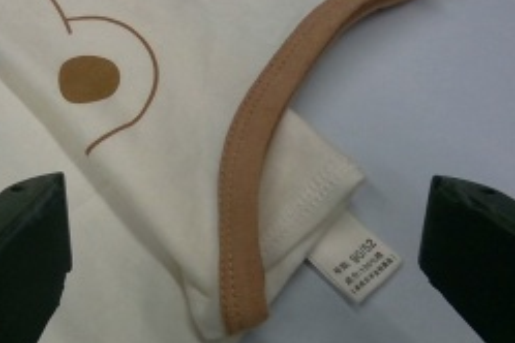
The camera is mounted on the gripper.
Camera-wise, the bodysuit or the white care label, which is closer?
the white care label
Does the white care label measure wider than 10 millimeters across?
yep
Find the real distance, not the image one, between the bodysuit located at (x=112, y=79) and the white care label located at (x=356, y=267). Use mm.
104 millimeters
